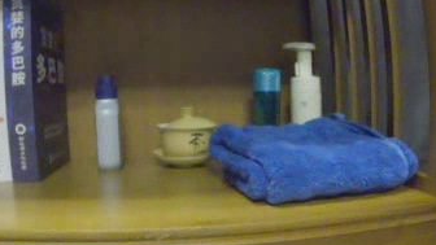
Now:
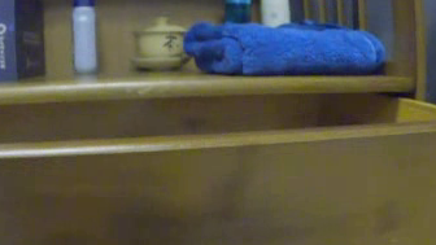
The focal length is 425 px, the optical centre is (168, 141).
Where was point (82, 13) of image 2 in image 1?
[105, 106]
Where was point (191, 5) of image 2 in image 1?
[219, 88]
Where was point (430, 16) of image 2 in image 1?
out of view
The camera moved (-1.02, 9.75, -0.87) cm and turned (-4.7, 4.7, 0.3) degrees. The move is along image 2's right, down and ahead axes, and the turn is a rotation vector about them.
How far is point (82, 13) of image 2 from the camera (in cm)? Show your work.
Same point in image 1: (105, 106)
Lens distortion: too large to triangulate
Depth ≈ 53.4 cm
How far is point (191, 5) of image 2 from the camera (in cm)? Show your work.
Same point in image 1: (219, 88)
Lens distortion: too large to triangulate
Depth ≈ 64.4 cm
